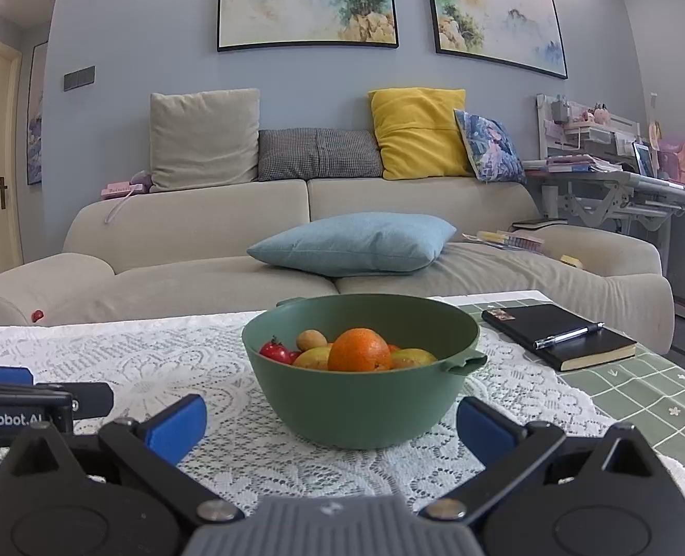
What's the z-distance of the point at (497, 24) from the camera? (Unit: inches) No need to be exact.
61
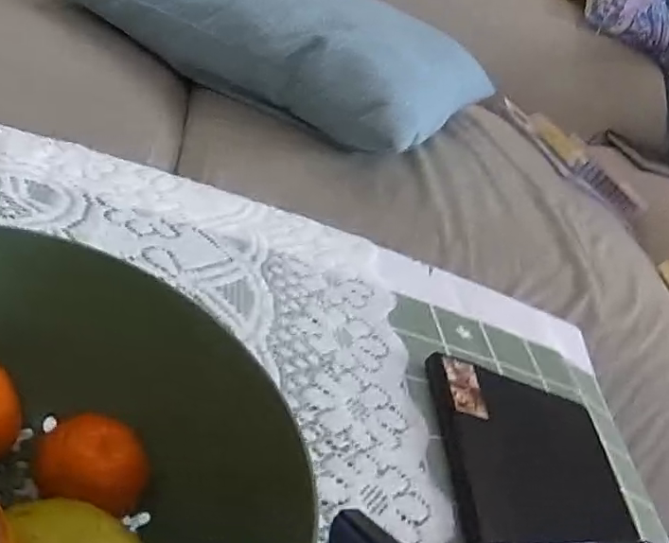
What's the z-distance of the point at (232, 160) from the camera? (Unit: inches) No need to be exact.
25
